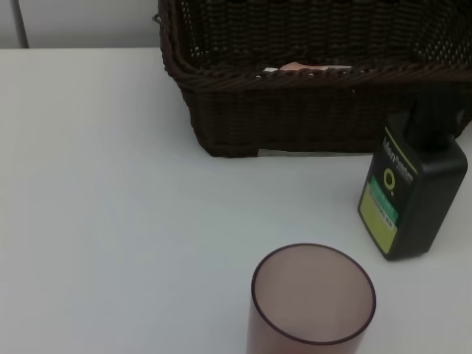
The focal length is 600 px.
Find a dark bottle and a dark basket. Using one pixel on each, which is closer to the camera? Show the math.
Dark bottle: at (412, 188), depth ≈ 40.3 cm
Dark basket: at (218, 109), depth ≈ 47.9 cm
Depths: 40.3 < 47.9
Closer: dark bottle
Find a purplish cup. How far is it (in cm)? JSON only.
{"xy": [312, 325], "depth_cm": 39.6}
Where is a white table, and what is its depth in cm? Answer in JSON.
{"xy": [32, 197], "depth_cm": 49.7}
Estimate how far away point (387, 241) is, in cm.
45.2
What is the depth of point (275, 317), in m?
0.387
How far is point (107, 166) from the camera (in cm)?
52.5
